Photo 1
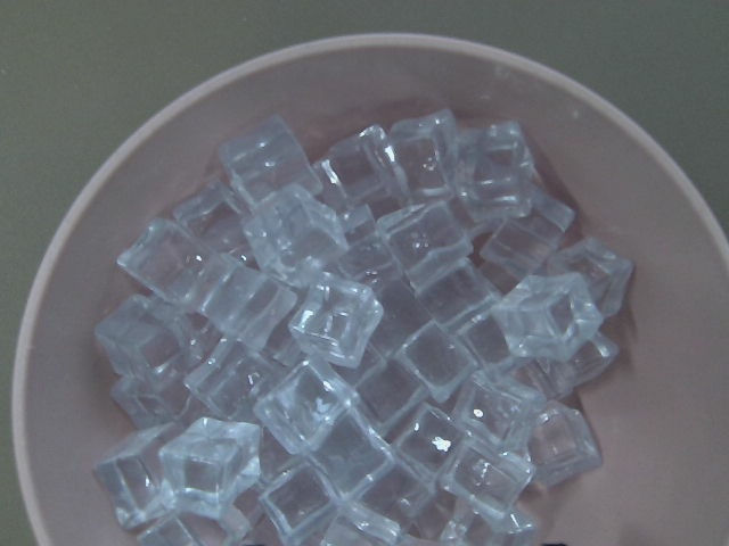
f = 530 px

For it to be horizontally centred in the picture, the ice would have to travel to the left.
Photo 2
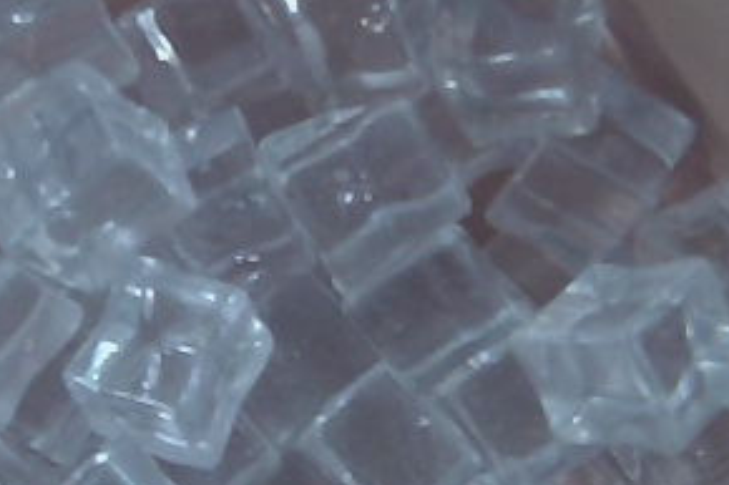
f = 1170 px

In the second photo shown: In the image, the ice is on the right.
